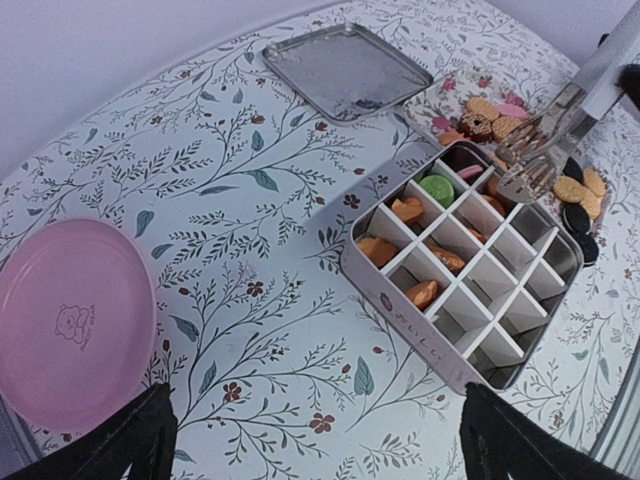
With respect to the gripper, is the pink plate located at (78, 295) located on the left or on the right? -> Left.
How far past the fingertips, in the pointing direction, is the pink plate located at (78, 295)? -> 0.15 meters.
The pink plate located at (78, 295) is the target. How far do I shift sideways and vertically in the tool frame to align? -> Left: 0.23 meters; down: 0.08 meters.
